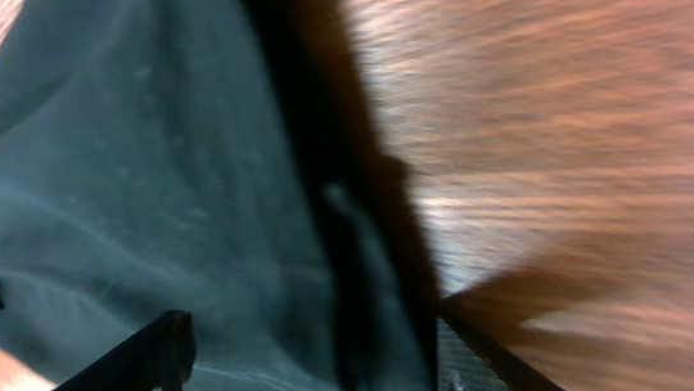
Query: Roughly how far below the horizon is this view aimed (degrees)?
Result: About 51 deg
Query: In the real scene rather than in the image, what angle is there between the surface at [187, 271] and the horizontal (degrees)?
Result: About 4 deg
